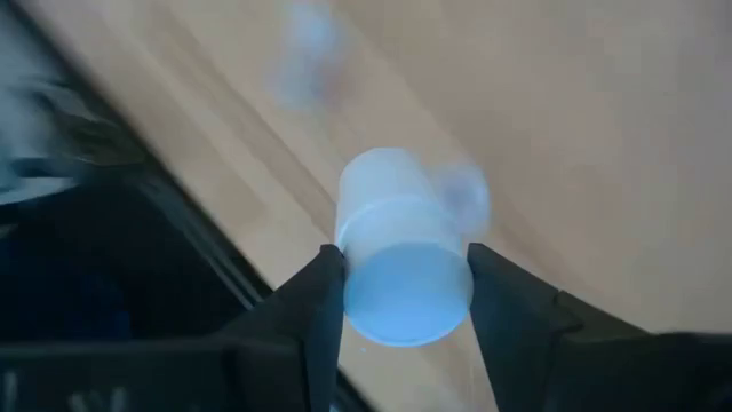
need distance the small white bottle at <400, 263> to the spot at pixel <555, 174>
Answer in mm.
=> 180 mm
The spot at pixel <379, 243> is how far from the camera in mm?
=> 89 mm
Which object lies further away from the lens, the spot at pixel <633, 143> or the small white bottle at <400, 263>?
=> the spot at pixel <633, 143>
